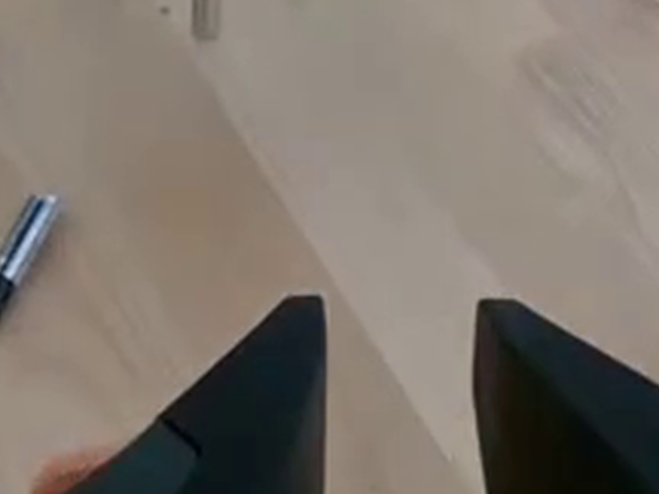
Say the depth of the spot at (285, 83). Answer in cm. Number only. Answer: 34.8
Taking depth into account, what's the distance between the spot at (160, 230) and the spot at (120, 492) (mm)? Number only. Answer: 244
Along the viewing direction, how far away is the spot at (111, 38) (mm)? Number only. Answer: 353
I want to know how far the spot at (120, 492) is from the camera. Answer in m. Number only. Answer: 0.065
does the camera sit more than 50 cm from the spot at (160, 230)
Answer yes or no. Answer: No
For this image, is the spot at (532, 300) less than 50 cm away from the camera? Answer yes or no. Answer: Yes
